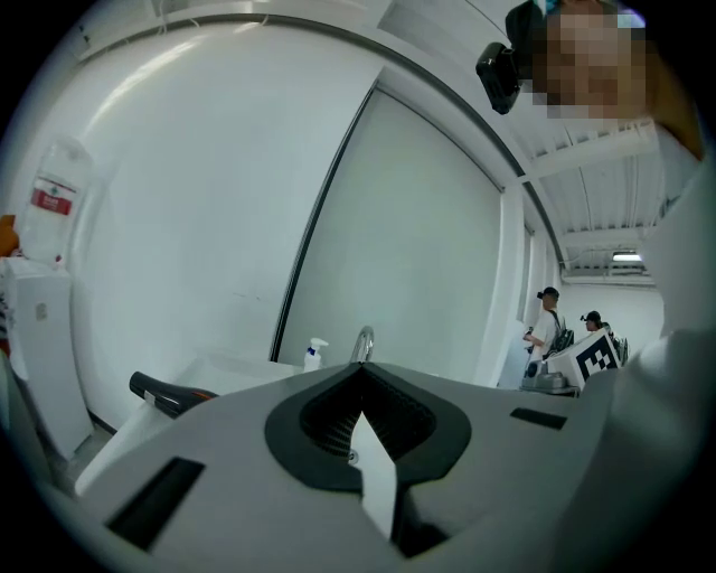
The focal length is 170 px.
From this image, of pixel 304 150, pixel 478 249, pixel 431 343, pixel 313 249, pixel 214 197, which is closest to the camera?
pixel 214 197

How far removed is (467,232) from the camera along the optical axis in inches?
42.43

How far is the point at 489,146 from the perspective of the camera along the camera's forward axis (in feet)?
3.331

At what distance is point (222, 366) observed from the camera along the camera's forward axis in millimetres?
410

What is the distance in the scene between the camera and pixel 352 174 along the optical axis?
756 mm

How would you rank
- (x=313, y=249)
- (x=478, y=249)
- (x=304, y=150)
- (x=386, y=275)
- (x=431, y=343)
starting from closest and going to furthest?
1. (x=304, y=150)
2. (x=313, y=249)
3. (x=386, y=275)
4. (x=431, y=343)
5. (x=478, y=249)

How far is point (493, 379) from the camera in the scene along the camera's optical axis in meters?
1.097

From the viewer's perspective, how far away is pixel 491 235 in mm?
1230

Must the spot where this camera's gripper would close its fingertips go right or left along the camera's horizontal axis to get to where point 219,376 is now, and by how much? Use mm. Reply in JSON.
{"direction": "left", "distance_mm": 411}

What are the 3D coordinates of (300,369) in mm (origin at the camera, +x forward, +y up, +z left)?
(514, -291, 194)

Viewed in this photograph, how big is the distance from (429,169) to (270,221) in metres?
1.028

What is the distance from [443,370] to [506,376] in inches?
48.66

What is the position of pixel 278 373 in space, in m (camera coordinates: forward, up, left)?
(0.482, -0.294, 0.261)

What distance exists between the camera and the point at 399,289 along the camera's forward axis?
2.805ft

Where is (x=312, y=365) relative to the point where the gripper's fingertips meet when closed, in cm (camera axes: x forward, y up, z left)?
(35.5, -19.2, 14.3)

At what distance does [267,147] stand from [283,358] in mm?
832

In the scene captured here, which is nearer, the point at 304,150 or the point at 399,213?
the point at 304,150

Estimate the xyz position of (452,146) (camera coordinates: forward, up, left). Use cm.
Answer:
(105.5, 112.3, -77.1)

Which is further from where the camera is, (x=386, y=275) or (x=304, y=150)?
(x=386, y=275)

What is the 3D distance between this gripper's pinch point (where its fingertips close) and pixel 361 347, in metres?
0.460

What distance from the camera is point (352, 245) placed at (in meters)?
0.760

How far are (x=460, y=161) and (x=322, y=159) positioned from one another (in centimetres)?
122.8

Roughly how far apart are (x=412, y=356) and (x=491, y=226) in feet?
4.305

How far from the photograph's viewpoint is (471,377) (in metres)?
1.172

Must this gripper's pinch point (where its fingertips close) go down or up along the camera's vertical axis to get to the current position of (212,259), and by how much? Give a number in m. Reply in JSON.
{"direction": "up", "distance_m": 0.127}

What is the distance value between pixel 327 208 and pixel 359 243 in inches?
8.48

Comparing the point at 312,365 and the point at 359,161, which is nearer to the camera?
the point at 312,365
